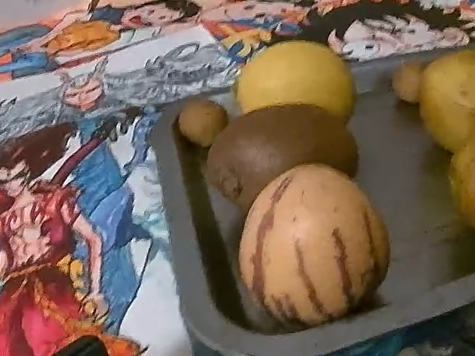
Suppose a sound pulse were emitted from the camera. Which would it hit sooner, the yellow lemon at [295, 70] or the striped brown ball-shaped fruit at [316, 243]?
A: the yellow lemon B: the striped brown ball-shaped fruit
B
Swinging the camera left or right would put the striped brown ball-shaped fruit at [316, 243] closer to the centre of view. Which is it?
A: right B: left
A
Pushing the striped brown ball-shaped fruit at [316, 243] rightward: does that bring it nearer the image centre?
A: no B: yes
A
